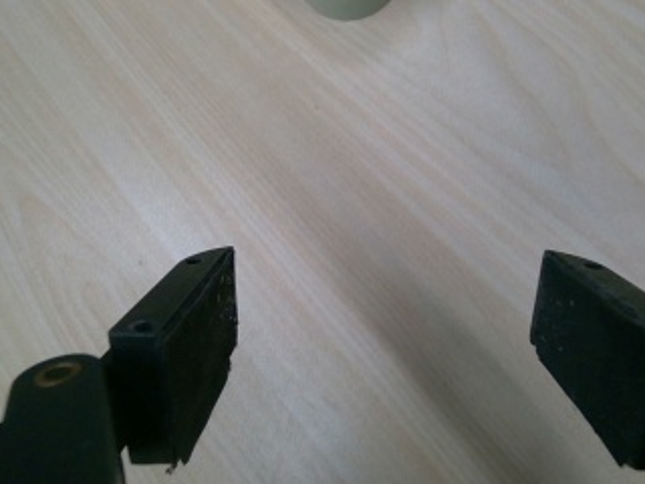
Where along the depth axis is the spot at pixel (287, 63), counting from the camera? Roughly 176 millimetres.
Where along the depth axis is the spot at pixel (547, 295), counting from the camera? Roughly 92 millimetres.
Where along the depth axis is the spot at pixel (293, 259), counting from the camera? Roughly 164 millimetres.
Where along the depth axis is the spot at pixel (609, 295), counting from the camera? Roughly 73 millimetres.
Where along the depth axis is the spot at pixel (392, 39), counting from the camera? Roughly 169 millimetres.
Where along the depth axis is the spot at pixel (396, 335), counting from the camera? Roughly 153 millimetres.
